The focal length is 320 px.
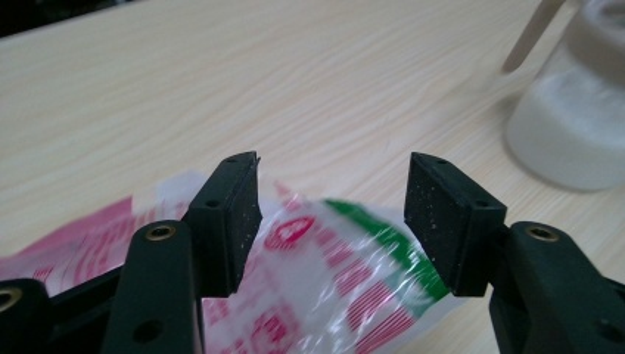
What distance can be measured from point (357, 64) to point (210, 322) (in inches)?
9.88

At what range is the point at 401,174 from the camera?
0.714 ft

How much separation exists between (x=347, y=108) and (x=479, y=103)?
0.11 m

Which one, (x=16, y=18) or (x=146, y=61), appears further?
(x=16, y=18)

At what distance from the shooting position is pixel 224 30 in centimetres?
34.3

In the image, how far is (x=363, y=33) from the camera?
13.14 inches

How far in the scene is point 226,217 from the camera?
75 mm

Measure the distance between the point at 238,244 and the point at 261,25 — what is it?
324mm

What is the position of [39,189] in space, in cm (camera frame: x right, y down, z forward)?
(-18.6, 0.9, 21.6)

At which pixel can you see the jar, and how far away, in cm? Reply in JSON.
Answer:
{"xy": [575, 126], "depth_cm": 18.0}

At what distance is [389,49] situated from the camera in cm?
31.3

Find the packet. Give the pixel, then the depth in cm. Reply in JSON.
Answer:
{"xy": [332, 261], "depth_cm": 14.4}

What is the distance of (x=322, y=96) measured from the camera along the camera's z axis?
0.27 m

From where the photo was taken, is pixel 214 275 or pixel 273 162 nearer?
pixel 214 275

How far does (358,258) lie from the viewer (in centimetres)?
13.8

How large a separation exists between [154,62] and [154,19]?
0.294 feet

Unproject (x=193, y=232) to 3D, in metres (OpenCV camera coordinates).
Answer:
(-0.028, 0.013, 0.076)

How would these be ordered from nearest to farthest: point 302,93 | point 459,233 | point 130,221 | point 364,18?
point 459,233, point 130,221, point 302,93, point 364,18

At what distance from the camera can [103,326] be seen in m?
0.06
